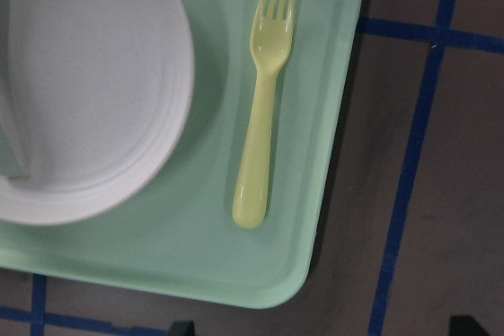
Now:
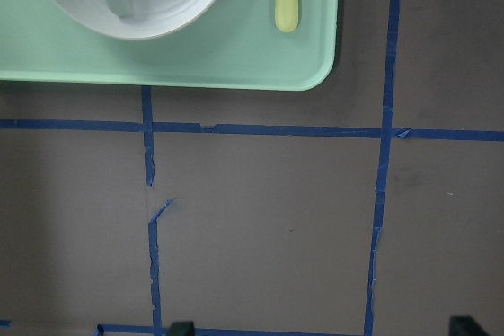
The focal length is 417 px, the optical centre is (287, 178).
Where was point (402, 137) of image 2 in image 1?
out of view
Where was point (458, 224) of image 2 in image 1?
out of view
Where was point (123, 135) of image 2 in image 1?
[2, 324]
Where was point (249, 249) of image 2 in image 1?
out of view
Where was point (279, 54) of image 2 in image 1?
[233, 251]
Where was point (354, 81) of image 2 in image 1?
[332, 297]
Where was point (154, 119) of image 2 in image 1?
[47, 309]
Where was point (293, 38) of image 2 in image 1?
[254, 234]
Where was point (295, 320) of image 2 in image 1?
out of view
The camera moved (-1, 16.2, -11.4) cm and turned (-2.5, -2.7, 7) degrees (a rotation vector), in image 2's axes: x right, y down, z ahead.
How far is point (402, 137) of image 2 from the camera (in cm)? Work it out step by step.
In image 1: out of view, so can't triangulate
Estimated depth ≈ 42.3 cm
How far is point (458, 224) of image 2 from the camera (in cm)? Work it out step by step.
In image 1: out of view, so can't triangulate
Estimated depth ≈ 44.4 cm
